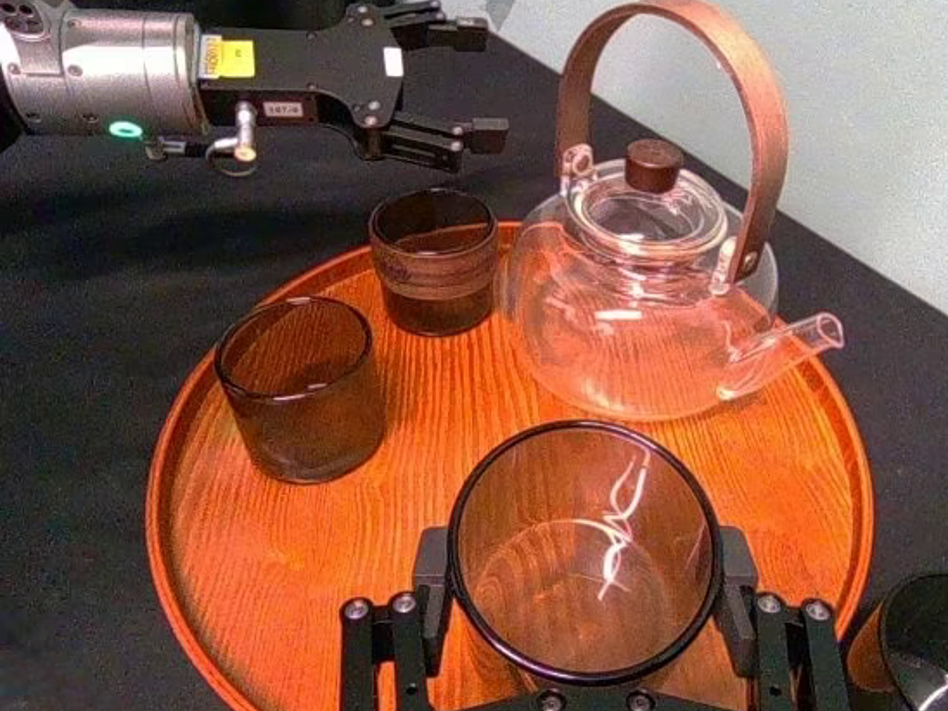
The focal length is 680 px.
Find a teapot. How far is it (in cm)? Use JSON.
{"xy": [640, 282], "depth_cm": 30.7}
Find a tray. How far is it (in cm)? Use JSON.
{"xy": [260, 556], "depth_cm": 28.2}
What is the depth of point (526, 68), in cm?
72.0
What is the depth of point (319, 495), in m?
0.306
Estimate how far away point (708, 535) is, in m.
0.173
